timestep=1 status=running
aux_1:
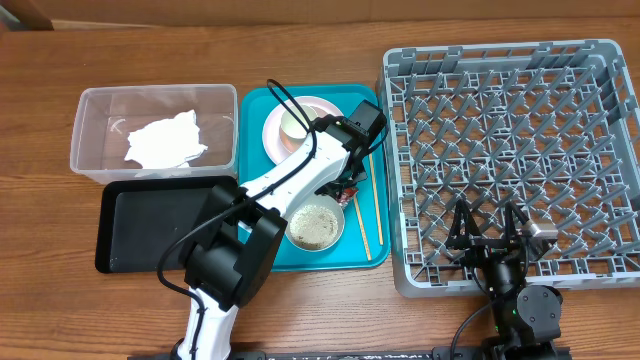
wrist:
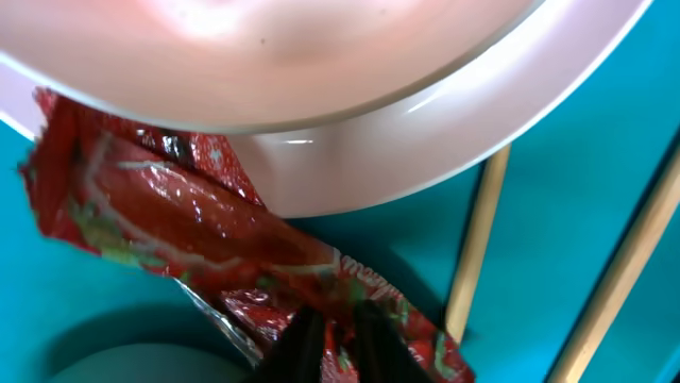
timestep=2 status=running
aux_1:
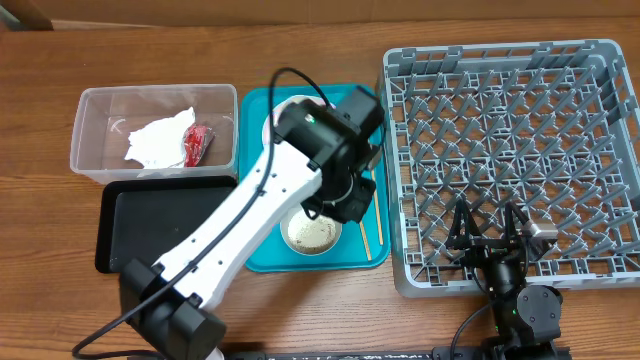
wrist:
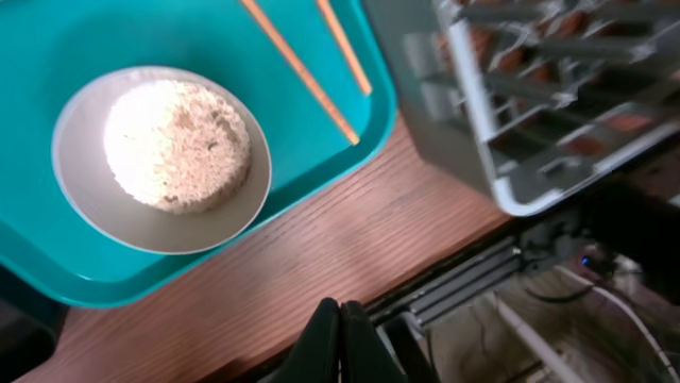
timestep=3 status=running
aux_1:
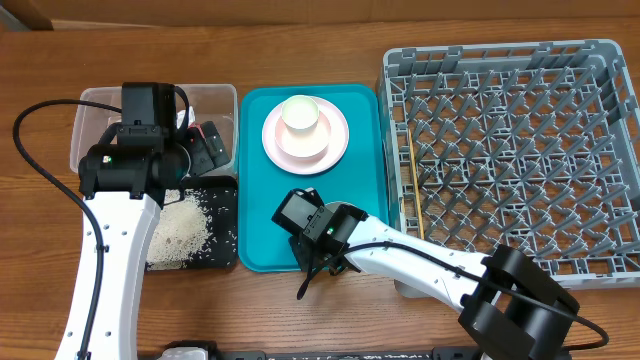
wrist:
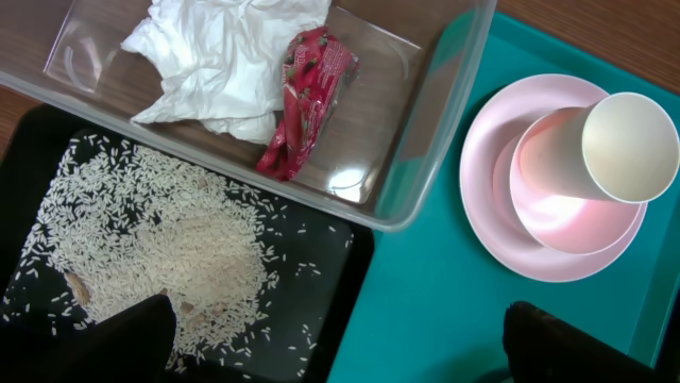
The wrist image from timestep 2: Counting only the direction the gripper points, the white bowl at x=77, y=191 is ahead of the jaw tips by 4 inches.
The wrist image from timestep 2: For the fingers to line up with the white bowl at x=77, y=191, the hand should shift 6 inches left.
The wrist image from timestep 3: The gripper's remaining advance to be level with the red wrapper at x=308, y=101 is 7 inches.
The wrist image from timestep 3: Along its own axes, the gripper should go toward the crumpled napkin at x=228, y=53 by 3 inches left and 2 inches up.
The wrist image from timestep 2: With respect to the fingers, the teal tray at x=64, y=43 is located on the left.
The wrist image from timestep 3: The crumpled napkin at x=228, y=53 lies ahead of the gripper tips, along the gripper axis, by 8 inches.
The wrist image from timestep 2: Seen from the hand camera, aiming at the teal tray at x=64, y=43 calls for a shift up.
